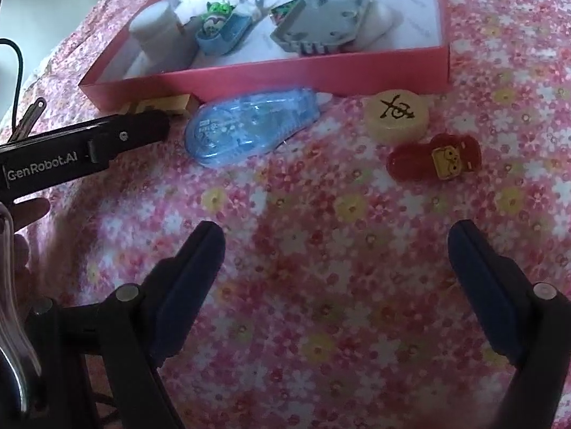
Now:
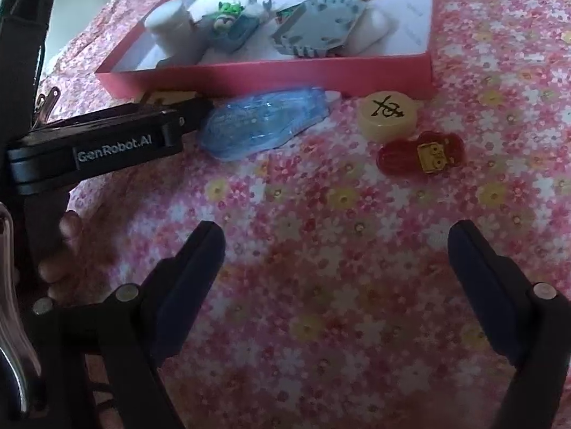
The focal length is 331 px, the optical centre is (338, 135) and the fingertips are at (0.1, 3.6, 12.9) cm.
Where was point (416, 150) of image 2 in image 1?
[431, 155]
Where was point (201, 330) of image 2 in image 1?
[204, 352]
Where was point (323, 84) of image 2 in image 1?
[318, 84]
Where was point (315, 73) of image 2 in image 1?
[310, 72]
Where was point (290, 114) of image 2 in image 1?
[279, 117]
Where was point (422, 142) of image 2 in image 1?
[436, 145]
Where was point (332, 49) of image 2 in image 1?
[343, 44]
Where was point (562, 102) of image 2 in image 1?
out of view
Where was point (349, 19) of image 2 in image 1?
[354, 12]
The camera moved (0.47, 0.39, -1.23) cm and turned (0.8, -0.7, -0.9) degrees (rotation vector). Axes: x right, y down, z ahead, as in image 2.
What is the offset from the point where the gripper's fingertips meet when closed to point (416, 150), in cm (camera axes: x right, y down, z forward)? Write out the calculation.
In image 1: (431, 155)
Lens distortion: small
With the camera's turn undone = (431, 155) rotated by (-0.8, 0.7, 0.9) degrees = (435, 161)
Shift in x = 435 − 416 = 19 px
Pixels from centre = 435 − 338 = 97 px
Depth = (focal length × move right − pixels from centre × move ahead) ÷ shift = (331 × 0.47 − 97 × (-1.23)) ÷ 19 = (155.57 − (-119.31)) ÷ 19 = 274.88 ÷ 19 = 14.5 cm
Right of the camera = (x − centre x) × depth ÷ focal length = (416 − 338) × 14.5 ÷ 331 = 3.4 cm
Down from the camera = (y − centre y) × depth ÷ focal length = (150 − 135) × 14.5 ÷ 331 = 0.7 cm
Offset = (right, down, depth) − fingertips = (3.4, 0.7, 14.5) − (0.1, 3.6, 12.9) = (3.3, -2.9, 1.6) cm
Between the fingers? no
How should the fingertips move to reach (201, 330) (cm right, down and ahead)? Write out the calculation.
In image 1: (204, 352)
Lens distortion: too large to triangulate
Depth ≈ 11.8 cm
Right of the camera ≈ -6.0 cm
Down from the camera ≈ 8.6 cm
Offset = (right, down, depth) − fingertips = (-6.0, 8.6, 11.8) − (0.1, 3.6, 12.9) = (-6.1, 5.0, -1.1) cm
Between the fingers? no
